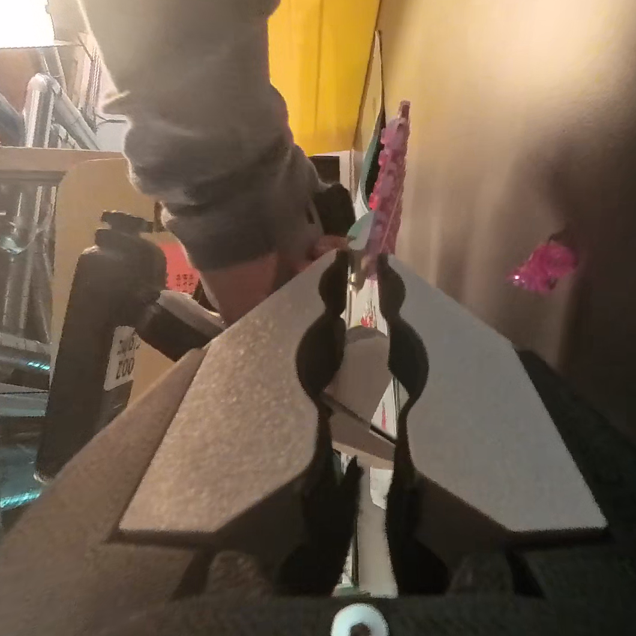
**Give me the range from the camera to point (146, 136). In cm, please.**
20.9 centimetres

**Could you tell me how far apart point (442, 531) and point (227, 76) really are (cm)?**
19.4 centimetres

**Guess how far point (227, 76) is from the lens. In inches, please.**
8.0 inches

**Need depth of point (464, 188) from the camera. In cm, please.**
19.1 centimetres

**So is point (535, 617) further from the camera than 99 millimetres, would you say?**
No

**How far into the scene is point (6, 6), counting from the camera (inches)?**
33.6 inches

